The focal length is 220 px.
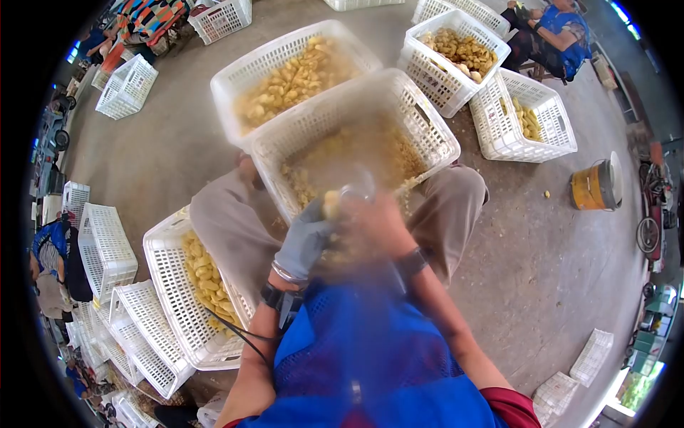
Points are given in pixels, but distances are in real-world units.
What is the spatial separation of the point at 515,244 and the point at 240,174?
3.885ft

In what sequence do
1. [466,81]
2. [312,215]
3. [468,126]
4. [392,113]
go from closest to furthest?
1. [312,215]
2. [466,81]
3. [392,113]
4. [468,126]

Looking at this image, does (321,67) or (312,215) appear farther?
(321,67)

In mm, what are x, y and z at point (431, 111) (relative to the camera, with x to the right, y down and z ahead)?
(207, -320, 564)

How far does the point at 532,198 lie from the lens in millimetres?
904

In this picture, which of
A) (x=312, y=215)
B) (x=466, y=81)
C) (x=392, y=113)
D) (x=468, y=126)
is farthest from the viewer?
(x=468, y=126)

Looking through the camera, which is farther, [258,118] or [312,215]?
[258,118]

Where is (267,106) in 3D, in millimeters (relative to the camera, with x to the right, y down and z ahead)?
(-339, -415, 667)

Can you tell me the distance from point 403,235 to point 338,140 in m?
0.588

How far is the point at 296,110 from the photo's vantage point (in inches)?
21.01

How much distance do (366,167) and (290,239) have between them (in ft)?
1.915

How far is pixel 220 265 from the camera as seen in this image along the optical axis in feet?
1.226

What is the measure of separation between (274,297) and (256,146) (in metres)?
0.431

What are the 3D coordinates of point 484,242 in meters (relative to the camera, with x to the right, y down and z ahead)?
(0.547, 0.097, 0.863)

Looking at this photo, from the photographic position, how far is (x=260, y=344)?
0.979 feet

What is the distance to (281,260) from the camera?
339 mm

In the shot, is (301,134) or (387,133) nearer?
(301,134)

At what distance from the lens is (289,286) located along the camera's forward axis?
34.6cm

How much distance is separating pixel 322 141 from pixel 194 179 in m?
0.602

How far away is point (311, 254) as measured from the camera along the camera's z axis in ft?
1.165

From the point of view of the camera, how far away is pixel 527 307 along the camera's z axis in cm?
87.9

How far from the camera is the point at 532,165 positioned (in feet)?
2.945

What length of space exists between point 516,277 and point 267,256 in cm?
110.3
